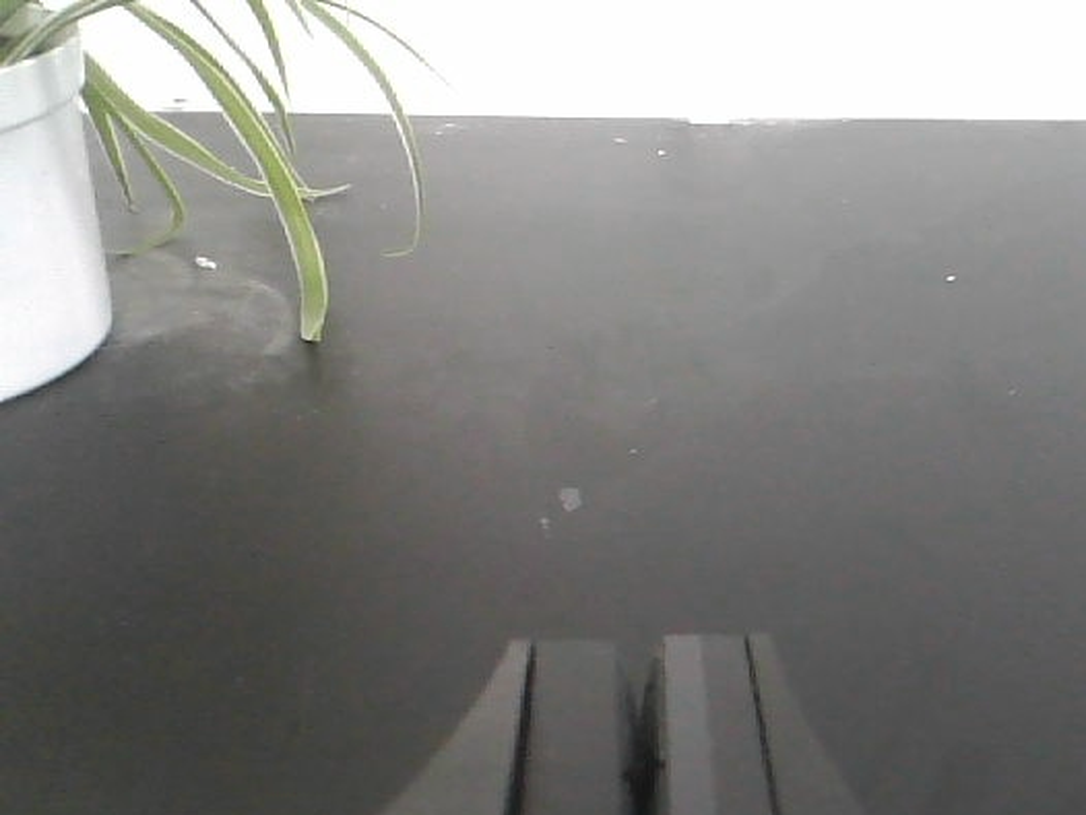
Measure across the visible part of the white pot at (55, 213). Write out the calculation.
Actual span: about 13.6 cm
Edge pixels: (55, 48), (55, 376)
Span in the image = 376 - 48 = 328 px
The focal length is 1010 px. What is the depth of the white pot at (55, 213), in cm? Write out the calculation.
Depth = focal length * actual span / span in the image = 1010 * 13.6 / 328 = 41.9 cm
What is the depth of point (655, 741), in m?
0.10
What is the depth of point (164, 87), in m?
0.79
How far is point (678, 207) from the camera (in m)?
0.62
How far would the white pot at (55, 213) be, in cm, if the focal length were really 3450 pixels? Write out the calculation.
Depth = focal length * actual span / span in the image = 3450 * 13.6 / 328 = 143.0 cm
